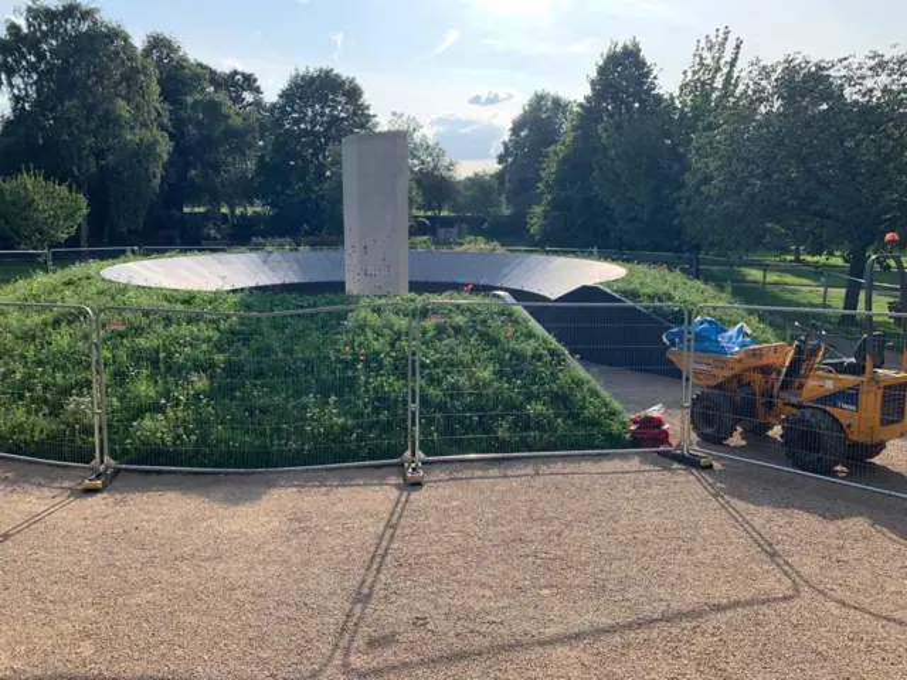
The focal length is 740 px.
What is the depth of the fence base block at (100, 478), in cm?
666.8
